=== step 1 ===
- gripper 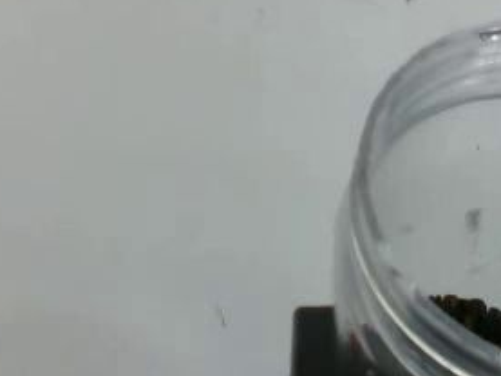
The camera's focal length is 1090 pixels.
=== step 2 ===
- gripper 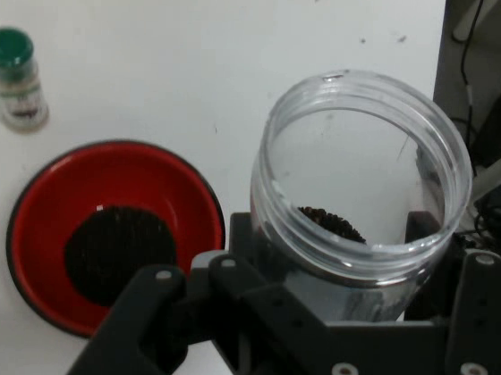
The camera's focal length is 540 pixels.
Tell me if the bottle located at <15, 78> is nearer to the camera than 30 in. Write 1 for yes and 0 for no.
1
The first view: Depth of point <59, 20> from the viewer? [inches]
21.4
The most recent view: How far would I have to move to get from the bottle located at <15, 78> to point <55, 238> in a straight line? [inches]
4.9
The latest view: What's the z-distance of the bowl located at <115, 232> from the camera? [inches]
17.6
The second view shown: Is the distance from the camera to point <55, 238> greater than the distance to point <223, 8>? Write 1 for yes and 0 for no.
0
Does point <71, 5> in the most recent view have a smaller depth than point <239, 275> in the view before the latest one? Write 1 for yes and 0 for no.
0
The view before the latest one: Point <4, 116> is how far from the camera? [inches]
20.1
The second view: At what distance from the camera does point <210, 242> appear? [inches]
16.1
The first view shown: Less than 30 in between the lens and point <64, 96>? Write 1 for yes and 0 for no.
1
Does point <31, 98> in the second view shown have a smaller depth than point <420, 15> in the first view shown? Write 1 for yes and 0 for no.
1
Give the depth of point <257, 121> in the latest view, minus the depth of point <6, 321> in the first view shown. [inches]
2.9
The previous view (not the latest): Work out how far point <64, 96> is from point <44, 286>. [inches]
4.0
